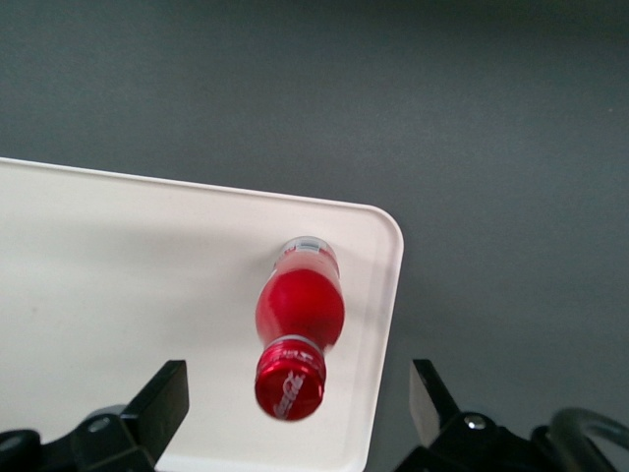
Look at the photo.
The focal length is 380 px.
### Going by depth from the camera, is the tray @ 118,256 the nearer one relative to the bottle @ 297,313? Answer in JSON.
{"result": false}

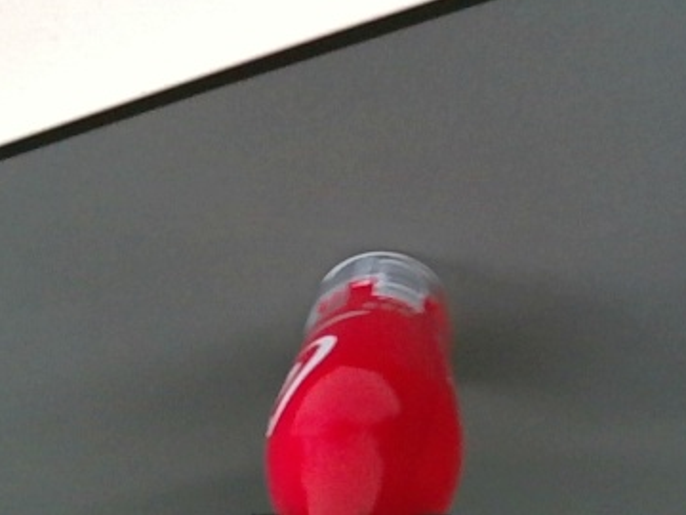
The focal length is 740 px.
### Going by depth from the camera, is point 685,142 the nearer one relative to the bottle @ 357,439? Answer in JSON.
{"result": false}

